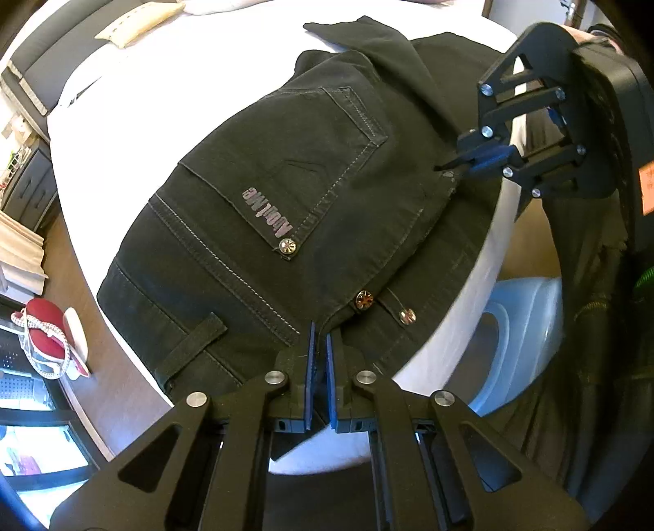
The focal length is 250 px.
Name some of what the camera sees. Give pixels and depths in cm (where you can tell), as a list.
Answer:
- cream pillow (135, 22)
- red shoe (49, 326)
- white bed (171, 102): 28.0 cm

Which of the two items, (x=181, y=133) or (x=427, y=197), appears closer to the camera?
(x=427, y=197)

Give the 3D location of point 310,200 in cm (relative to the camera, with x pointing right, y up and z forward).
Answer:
(-0.7, 4.3, 15.3)

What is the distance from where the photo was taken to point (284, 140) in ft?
0.510

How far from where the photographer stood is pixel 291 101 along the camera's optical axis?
158mm

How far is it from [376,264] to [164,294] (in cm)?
12.8

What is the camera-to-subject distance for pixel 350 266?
0.149 meters

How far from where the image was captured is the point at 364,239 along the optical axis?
0.503 ft

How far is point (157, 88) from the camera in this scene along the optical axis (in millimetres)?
319

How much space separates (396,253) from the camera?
0.154 metres

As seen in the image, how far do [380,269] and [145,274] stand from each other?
0.143m

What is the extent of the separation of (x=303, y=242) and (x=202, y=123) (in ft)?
0.765

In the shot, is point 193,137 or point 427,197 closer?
point 427,197

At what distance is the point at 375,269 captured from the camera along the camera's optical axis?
15.0 centimetres

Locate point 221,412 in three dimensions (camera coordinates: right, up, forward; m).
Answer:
(-0.031, -0.045, 0.065)

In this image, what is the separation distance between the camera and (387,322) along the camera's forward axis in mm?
149

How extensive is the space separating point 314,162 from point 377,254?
0.073 metres

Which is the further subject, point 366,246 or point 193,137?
point 193,137
